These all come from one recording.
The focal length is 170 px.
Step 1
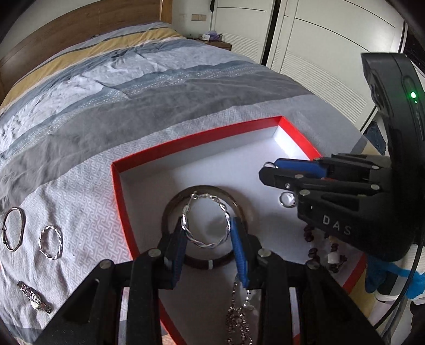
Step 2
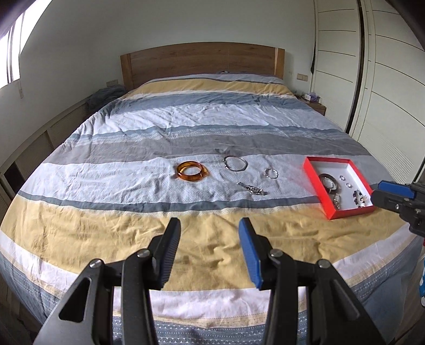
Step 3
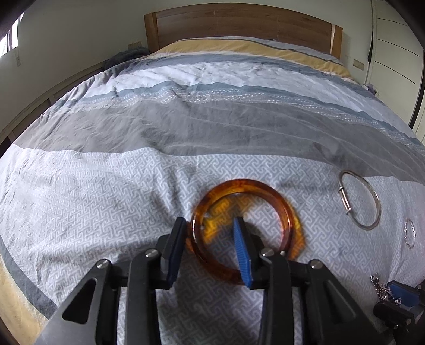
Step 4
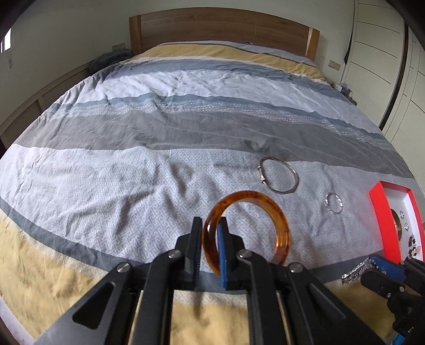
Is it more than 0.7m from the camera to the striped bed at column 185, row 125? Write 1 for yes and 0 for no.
0
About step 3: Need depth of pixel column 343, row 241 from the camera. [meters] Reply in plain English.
That's 0.090m.
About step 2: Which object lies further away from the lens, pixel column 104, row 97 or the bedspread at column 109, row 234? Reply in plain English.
Farther: pixel column 104, row 97
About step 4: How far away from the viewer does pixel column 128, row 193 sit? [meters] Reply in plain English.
Close to 0.200m.
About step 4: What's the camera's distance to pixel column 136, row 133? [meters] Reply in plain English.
Maybe 0.295m.
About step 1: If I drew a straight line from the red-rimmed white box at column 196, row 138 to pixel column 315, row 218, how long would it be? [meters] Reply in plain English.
The distance is about 0.122m.
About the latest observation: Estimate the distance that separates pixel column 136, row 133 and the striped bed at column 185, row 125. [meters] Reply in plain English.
Straight line: 0.099m.
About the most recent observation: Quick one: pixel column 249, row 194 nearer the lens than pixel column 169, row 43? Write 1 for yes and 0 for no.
1
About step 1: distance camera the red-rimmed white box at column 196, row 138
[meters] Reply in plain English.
Roughly 0.157m.
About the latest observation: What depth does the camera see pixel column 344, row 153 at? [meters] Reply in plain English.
About 0.297m from the camera.
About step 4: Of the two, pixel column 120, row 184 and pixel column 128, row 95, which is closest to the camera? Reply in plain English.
Pixel column 120, row 184 is closer.
